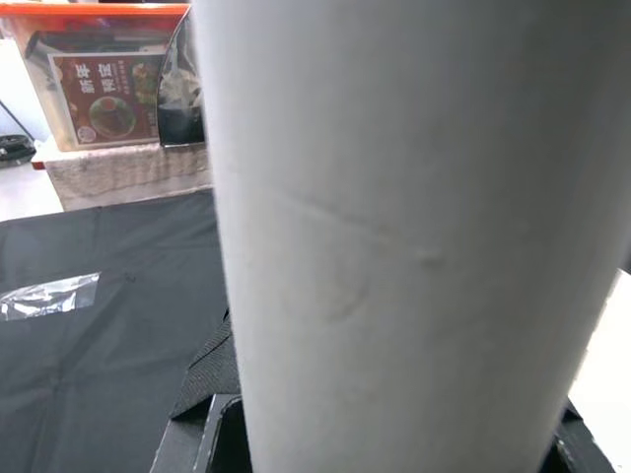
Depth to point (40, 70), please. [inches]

About 31.4 in

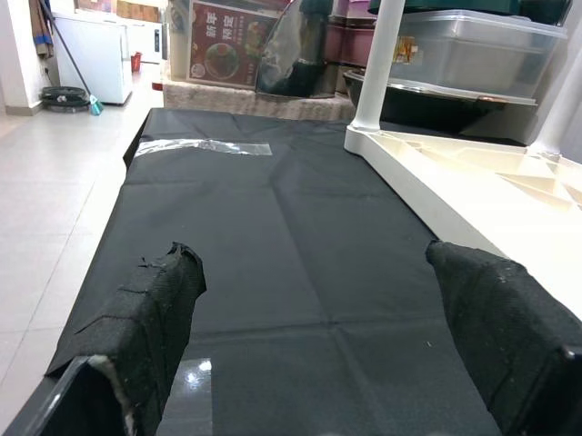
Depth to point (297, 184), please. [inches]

About 16.7 in

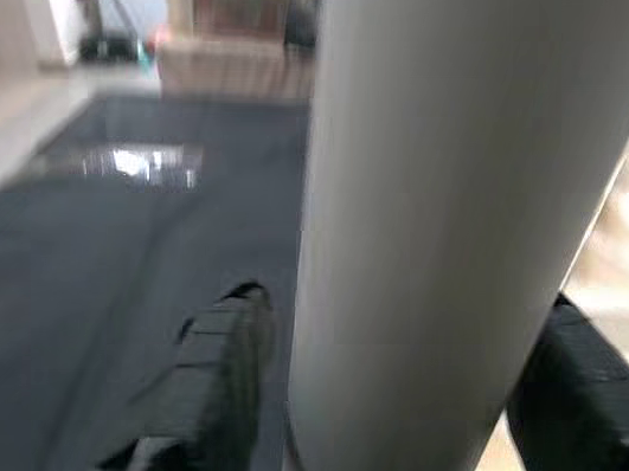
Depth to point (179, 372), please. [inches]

About 2.7 in

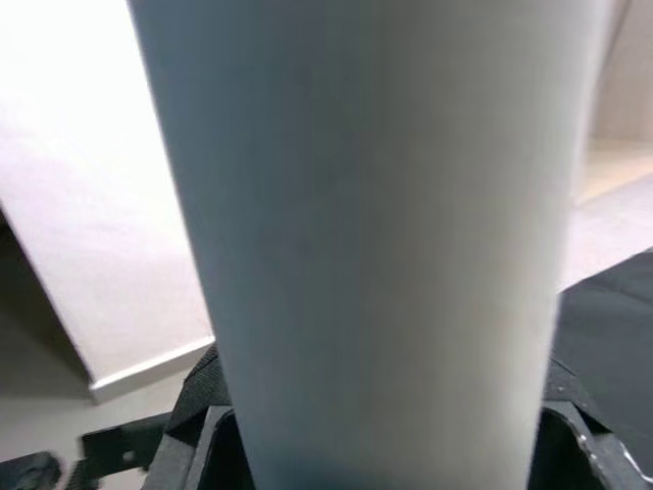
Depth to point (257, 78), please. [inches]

About 1.8 in

